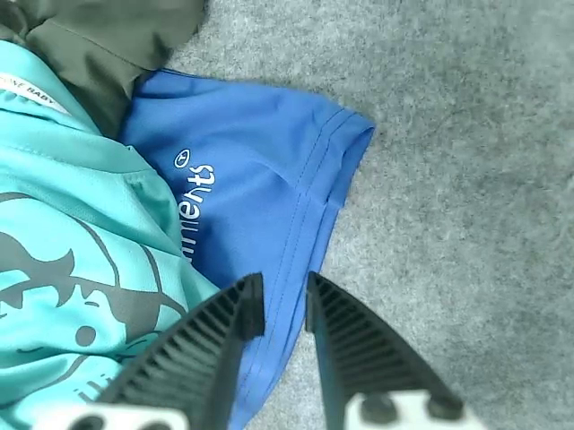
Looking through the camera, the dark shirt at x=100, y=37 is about 21.3 centimeters away.
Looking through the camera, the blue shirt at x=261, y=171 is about 22.6 centimeters away.
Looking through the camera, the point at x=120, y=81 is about 22.7 centimeters away.
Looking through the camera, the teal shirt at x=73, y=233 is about 19.2 centimeters away.
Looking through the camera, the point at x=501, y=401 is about 25.2 centimeters away.
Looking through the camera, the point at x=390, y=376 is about 8.5 centimeters away.
